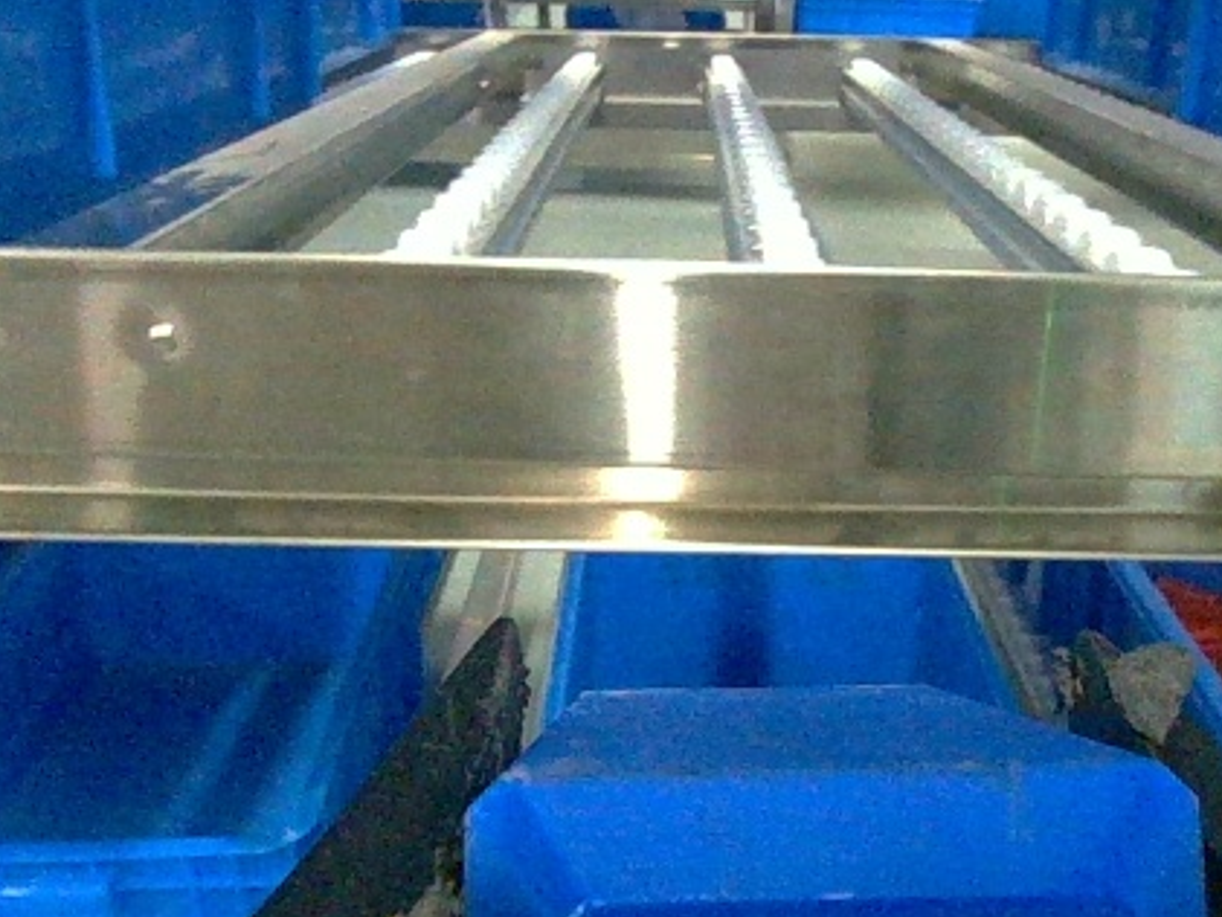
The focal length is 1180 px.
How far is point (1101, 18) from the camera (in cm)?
103.4
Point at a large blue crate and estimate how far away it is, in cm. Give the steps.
Location: (909, 880)
Opposite edges: (468, 885), (1200, 885)
Apparent span = 1200 - 468 = 732 px
Actual span ≈ 4.1 cm
Depth = focal length * actual span / apparent span = 1180 * 4.1 / 732 = 6.6 cm
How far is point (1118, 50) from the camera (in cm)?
99.7
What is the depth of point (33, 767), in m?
0.941
